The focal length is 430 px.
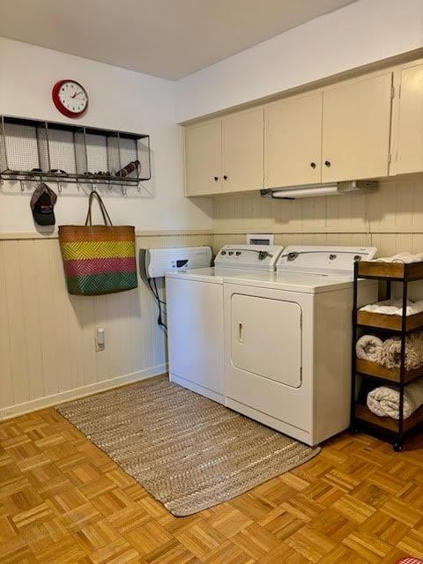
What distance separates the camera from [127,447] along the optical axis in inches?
96.5

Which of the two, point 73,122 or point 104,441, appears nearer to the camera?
point 104,441

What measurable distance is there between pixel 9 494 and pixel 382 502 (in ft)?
5.64

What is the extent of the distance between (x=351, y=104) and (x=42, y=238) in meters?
2.11

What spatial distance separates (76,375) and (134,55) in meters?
2.31

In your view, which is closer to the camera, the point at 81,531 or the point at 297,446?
the point at 81,531

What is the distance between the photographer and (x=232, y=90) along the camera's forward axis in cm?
309

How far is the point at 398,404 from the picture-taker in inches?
91.4

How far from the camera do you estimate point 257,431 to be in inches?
102

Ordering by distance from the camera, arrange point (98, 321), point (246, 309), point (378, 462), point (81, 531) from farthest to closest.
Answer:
point (98, 321) > point (246, 309) > point (378, 462) > point (81, 531)

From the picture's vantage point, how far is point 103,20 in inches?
99.3

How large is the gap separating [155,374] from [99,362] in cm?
54

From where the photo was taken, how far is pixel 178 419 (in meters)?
2.78

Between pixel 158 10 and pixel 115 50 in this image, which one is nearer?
pixel 158 10

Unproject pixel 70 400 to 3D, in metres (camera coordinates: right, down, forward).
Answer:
(-1.02, 0.85, 3.12)

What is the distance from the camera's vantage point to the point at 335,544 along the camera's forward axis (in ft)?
5.54

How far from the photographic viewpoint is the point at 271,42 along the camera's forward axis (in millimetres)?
2805

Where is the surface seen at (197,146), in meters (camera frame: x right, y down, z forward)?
(-0.11, -1.11, 3.55)

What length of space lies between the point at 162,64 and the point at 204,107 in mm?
424

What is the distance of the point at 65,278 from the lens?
3.04 m

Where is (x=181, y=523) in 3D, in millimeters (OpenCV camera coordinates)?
(-124, 1014, 1822)

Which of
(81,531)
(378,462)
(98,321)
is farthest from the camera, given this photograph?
(98,321)

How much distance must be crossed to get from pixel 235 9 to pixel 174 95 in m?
1.24
